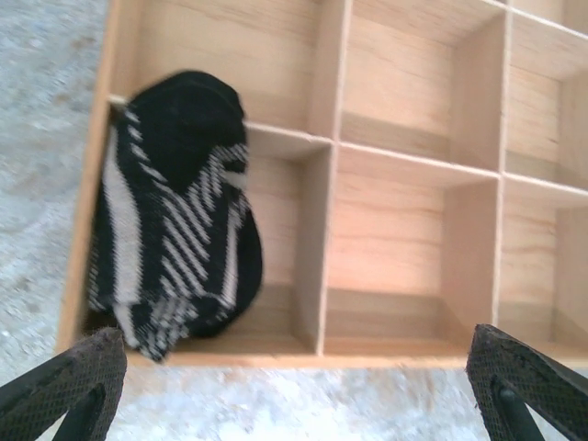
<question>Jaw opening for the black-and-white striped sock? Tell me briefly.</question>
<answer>Around 0.083 m across.</answer>
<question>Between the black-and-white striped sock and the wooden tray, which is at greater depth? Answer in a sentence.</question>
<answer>The wooden tray is the more distant one.</answer>
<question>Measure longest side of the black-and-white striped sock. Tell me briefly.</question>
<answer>Roughly 0.118 m.</answer>
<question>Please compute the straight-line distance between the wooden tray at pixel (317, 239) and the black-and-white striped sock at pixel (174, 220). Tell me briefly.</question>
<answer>Estimated: 0.076 m.</answer>
